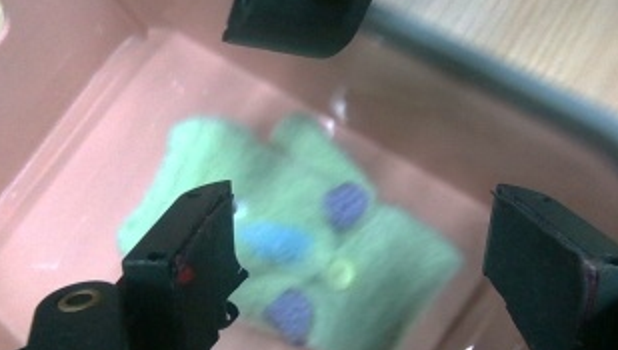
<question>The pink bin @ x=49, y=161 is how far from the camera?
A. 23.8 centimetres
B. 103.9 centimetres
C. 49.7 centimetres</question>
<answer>A. 23.8 centimetres</answer>
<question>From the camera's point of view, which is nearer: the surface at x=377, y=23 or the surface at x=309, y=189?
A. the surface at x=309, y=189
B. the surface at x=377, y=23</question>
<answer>B. the surface at x=377, y=23</answer>
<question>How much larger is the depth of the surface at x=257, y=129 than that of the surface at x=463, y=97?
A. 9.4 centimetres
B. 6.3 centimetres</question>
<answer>A. 9.4 centimetres</answer>
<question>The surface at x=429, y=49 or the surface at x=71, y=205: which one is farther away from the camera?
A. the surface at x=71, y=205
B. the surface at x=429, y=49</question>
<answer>A. the surface at x=71, y=205</answer>
